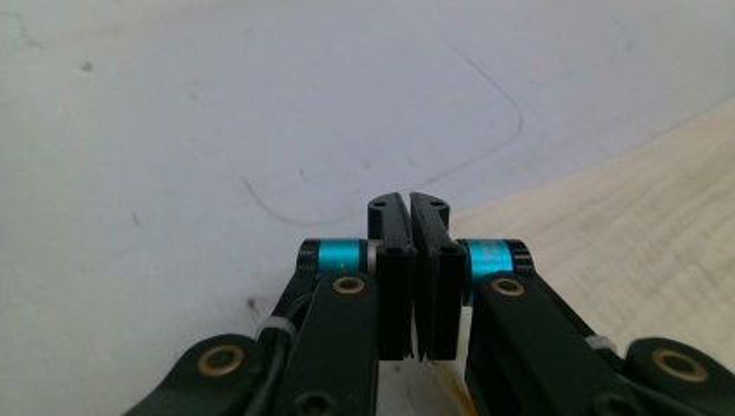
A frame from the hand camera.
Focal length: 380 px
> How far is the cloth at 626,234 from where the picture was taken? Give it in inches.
Roughly 6.3 in from the viewpoint.
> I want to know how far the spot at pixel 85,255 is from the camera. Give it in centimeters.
13.0 cm.
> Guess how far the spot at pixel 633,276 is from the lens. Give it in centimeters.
14.7 cm.
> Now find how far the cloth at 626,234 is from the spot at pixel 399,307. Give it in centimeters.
13.1 cm or so.
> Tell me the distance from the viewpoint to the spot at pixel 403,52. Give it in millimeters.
Estimated at 219 mm.
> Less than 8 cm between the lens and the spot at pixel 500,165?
No
